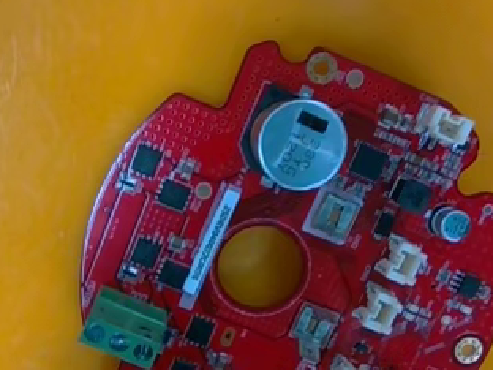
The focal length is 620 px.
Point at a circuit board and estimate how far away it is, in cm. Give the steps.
Position in the image: (398, 293)
Edges: (103, 187), (488, 347)
Apparent span = √((488 − 103)² + (347 − 187)²) = 417 px
Physical span ≈ 9.0 cm
Distance from the camera = focal length × physical span / apparent span = 620 × 9.0 / 417 = 13.4 cm
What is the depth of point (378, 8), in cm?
12.7
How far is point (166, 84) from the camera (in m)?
0.126
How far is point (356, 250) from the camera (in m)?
0.130
